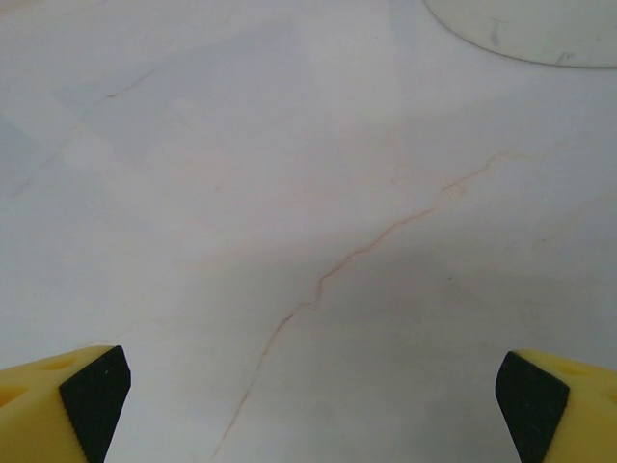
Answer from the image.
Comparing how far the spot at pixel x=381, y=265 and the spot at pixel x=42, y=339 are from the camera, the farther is the spot at pixel x=42, y=339.
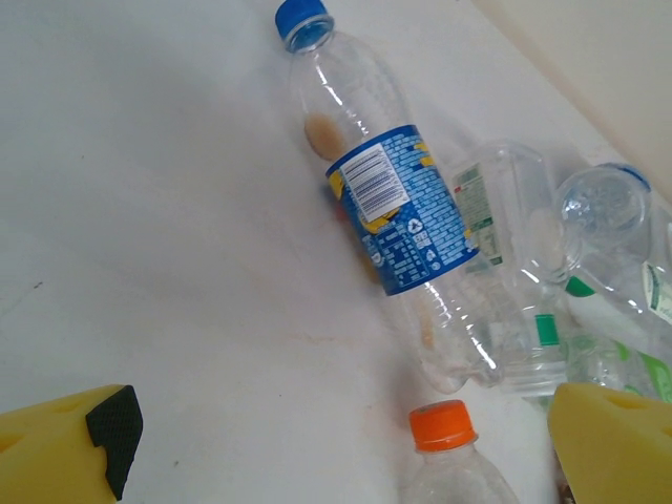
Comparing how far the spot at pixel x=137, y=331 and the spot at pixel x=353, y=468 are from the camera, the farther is the spot at pixel x=353, y=468.
